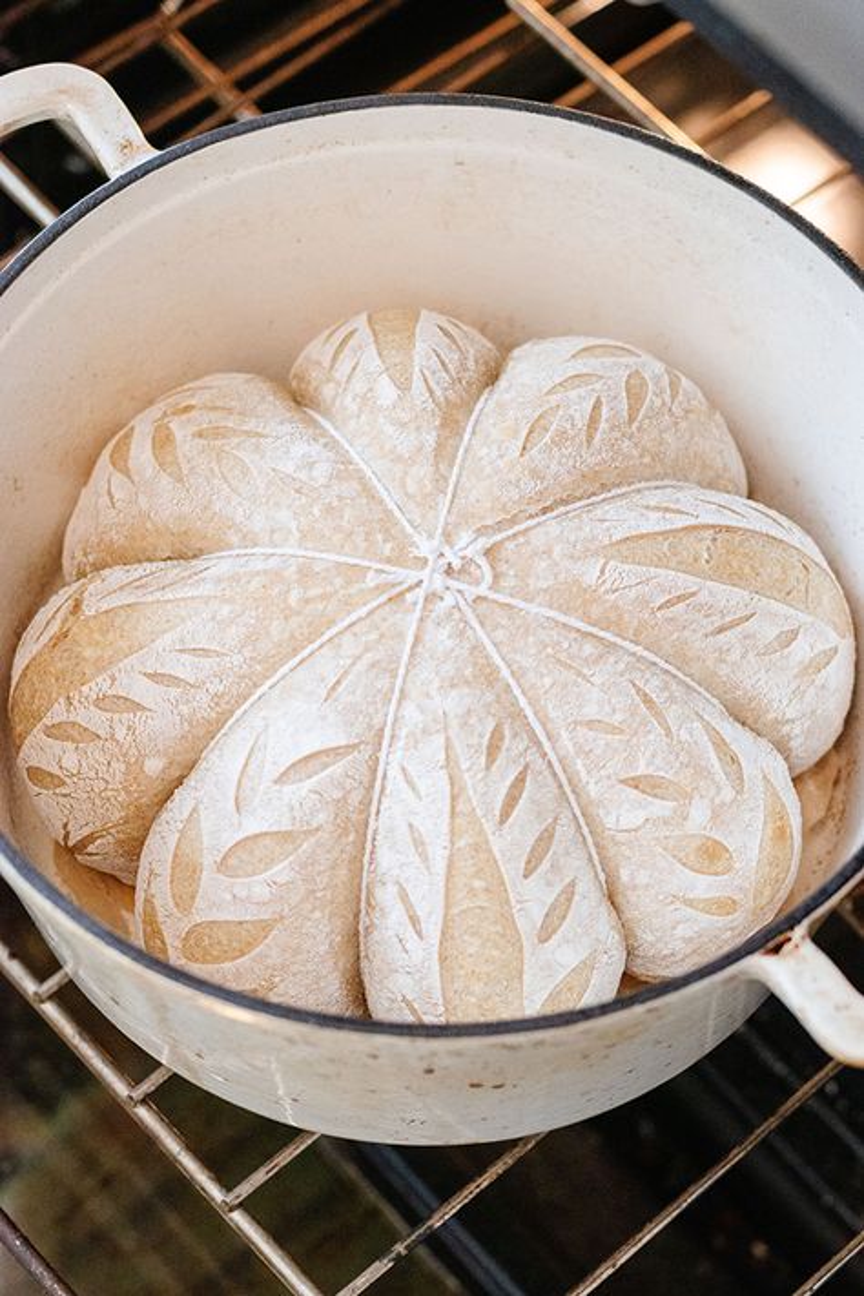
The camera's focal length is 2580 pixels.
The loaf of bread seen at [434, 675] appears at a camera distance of 64.9 centimeters.
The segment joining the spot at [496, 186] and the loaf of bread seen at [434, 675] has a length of 16.6 centimeters.
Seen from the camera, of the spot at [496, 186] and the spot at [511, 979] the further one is the spot at [496, 186].
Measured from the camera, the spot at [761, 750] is 67.6 centimeters away.
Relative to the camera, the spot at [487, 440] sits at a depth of 69.3 centimeters.
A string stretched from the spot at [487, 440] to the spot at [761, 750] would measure 11.0 centimeters.
